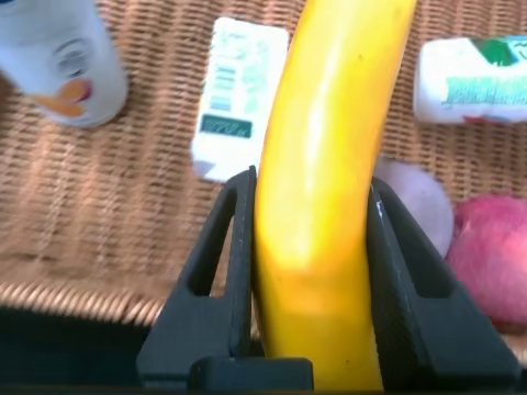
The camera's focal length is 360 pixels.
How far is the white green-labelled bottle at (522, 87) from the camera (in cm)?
20.5
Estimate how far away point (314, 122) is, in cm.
9.2
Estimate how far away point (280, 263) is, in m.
0.09
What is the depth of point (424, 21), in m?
0.27
